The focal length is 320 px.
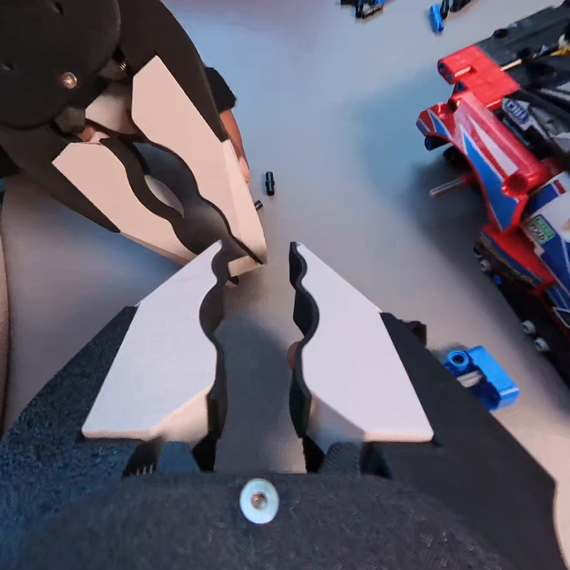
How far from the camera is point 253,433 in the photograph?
0.523ft

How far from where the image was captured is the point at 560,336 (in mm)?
145

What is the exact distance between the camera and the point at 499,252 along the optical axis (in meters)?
0.149

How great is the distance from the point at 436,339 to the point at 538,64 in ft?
0.408

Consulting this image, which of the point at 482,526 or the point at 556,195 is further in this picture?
the point at 556,195

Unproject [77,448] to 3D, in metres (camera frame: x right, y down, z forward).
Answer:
(-0.039, 0.030, 0.058)

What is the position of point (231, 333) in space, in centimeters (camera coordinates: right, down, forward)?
(-3.1, 2.7, 17.9)

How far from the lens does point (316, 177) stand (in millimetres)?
204

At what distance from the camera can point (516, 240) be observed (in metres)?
0.145

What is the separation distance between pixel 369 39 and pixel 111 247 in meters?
0.240

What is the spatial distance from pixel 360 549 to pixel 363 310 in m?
0.059

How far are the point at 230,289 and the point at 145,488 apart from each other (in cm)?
14.2

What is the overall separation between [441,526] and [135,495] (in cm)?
4.6

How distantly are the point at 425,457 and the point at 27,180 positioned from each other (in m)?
0.338

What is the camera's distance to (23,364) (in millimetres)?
196

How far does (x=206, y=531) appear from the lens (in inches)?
1.84

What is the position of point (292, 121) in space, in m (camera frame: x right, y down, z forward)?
(0.004, -0.115, 0.224)

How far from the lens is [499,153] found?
13.6cm

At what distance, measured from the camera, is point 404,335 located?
88 millimetres
